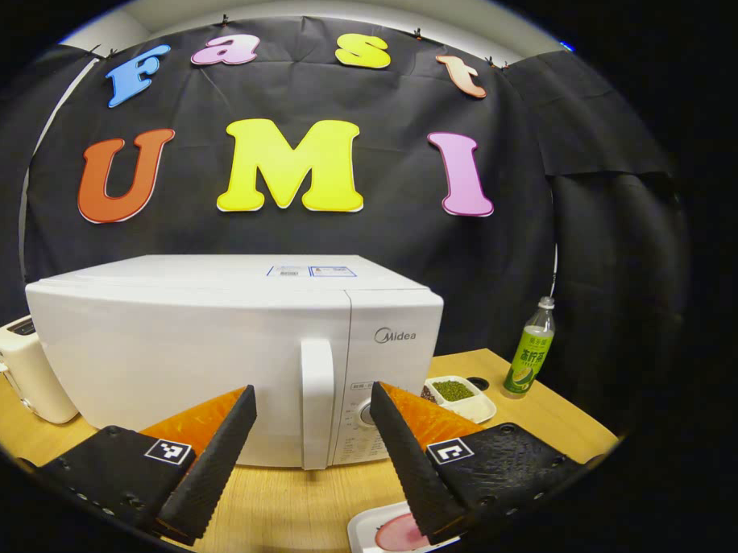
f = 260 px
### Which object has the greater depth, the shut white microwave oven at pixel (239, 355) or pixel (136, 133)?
pixel (136, 133)

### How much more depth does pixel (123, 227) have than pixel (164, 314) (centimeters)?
26.3

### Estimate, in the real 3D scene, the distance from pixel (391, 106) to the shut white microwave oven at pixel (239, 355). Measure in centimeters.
76.5

